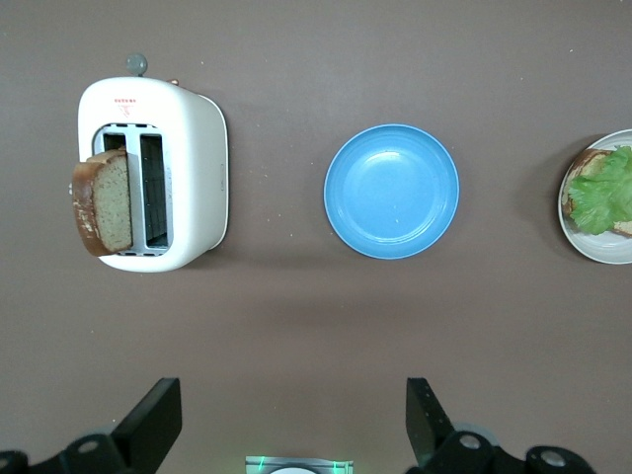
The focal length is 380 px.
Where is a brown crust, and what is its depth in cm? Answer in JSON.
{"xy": [86, 170], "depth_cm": 36.9}
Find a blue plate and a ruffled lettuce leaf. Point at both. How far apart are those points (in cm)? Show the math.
Blue plate: at (391, 182), depth ≈ 57.8 cm
Ruffled lettuce leaf: at (602, 197), depth ≈ 52.6 cm
Gap across the image ≈ 28.6 cm
Depth gap = 57.8 - 52.6 = 5.2 cm
Total distance = sqrt(gap across the image^2 + depth gap^2) = sqrt(28.6^2 + 5.2^2) = 29.1 cm
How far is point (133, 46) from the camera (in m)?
0.555
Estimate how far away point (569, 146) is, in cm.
56.7
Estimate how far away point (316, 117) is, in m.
0.568
